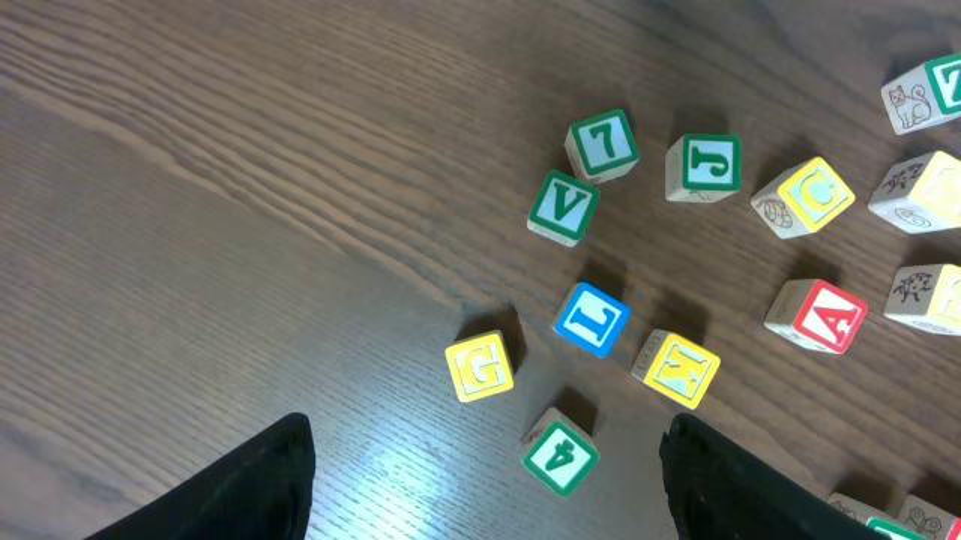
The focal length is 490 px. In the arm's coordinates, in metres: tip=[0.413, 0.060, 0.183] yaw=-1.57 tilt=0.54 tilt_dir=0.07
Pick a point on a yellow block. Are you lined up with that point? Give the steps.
Yellow block: at (478, 362)
Where the gripper would land: (492, 361)
Offset right in the image ≈ -0.008 m
Offset up in the image ≈ -0.001 m
Image right, in the arm's axes = (cos(yaw), sin(yaw)) = (cos(-1.57), sin(-1.57)) = (0.001, -1.000)
Image up, in the arm's axes = (-sin(yaw), cos(yaw)) = (1.000, 0.001)
Move = offset right * image right + offset up * image up = -0.008 * (0.001, -1.000) + (-0.001) * (1.000, 0.001) = (-0.001, 0.008) m
Target = tip + move = (0.413, 0.060) + (-0.001, 0.008) = (0.412, 0.068) m
Length of the move = sqrt((-0.001)^2 + 0.008^2) = 0.008 m
Lined up (within 0.02 m)? 0.008 < 0.02, so yes
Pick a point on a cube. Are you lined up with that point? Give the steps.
Cube: at (598, 143)
Where the gripper would land: (492, 361)
Offset right in the image ≈ 0.055 m
Offset up in the image ≈ 0.115 m
Image right, in the arm's axes = (cos(yaw), sin(yaw)) = (cos(-1.57), sin(-1.57)) = (0.001, -1.000)
Image up, in the arm's axes = (-sin(yaw), cos(yaw)) = (1.000, 0.001)
Move = offset right * image right + offset up * image up = 0.055 * (0.001, -1.000) + 0.115 * (1.000, 0.001) = (0.115, -0.055) m
Target = tip + move = (0.413, 0.060) + (0.115, -0.055) = (0.528, 0.005) m
Length of the move = sqrt(0.115^2 + (-0.055)^2) = 0.127 m
Lined up (within 0.02 m)? 0.127 >= 0.02, so no
